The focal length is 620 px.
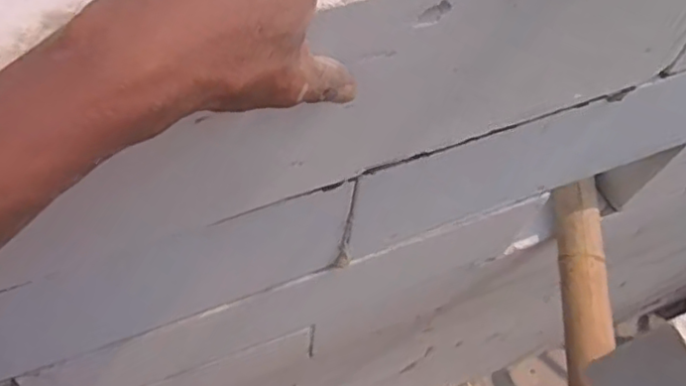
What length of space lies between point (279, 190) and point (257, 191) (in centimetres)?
1.6

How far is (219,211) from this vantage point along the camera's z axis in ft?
1.462

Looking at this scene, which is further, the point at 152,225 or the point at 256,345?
the point at 256,345

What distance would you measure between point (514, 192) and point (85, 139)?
1.813 ft

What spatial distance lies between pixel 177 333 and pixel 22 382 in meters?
0.153

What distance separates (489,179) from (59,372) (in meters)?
0.487

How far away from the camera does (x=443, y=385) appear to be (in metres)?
2.445

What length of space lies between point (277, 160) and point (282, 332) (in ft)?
1.455

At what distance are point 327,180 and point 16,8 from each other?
0.811 feet

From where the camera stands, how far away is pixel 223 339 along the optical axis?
2.430 ft

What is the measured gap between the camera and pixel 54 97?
220 mm

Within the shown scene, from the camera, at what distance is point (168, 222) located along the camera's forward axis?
43.4cm

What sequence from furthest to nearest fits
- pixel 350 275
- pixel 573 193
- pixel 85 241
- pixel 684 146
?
1. pixel 573 193
2. pixel 684 146
3. pixel 350 275
4. pixel 85 241

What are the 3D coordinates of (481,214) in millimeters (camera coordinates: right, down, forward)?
(150, 20, 705)

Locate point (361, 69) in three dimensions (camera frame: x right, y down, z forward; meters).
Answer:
(0.010, -0.073, 0.358)

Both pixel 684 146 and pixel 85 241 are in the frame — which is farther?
pixel 684 146

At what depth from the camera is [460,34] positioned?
365mm

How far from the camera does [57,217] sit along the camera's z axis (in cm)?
36.9

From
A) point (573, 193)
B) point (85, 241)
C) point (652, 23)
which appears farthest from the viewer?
point (573, 193)

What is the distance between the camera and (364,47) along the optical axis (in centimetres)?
34.1

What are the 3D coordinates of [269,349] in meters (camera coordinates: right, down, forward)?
(-0.104, 0.208, 0.864)

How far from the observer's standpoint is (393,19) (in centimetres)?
32.8
